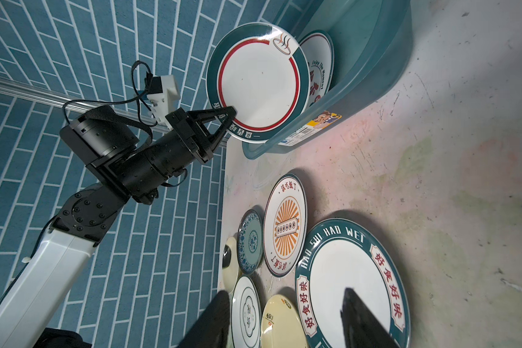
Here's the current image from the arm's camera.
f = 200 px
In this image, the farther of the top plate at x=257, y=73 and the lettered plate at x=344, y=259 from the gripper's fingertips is the top plate.
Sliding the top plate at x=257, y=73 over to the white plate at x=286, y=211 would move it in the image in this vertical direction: down.
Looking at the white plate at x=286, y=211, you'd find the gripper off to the left in this shot.
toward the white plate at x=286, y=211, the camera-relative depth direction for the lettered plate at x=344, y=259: farther
